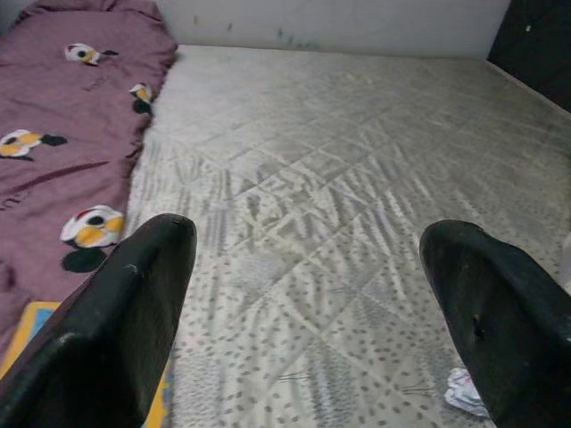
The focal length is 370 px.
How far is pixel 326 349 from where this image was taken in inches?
17.79

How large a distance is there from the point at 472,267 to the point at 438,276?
0.054ft

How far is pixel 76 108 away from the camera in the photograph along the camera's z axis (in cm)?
82.6

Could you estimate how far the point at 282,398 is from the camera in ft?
1.324

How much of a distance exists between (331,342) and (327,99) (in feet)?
2.479

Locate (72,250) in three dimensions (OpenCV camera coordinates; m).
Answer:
(-0.306, 0.051, 0.516)

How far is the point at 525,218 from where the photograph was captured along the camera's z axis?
0.692 metres

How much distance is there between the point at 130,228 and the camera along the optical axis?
587mm

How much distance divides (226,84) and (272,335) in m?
0.813

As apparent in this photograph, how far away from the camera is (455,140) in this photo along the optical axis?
914 mm

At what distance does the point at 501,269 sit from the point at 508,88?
1.415m

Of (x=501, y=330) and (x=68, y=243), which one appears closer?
(x=501, y=330)

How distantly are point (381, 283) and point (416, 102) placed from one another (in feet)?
2.411

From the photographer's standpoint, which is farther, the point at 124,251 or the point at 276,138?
the point at 276,138

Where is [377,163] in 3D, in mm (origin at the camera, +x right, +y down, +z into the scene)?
(195, -110, 795)

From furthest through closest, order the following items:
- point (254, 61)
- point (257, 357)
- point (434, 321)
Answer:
point (254, 61), point (434, 321), point (257, 357)

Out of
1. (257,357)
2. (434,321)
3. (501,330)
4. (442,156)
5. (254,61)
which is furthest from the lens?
(254,61)

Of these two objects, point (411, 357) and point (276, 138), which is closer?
point (411, 357)

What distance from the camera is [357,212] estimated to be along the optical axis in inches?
26.02

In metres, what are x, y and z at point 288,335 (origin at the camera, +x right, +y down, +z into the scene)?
(0.000, 0.154, 0.462)

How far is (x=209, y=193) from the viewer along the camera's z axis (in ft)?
2.204

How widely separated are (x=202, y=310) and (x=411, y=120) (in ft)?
2.519

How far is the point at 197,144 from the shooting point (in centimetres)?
79.7
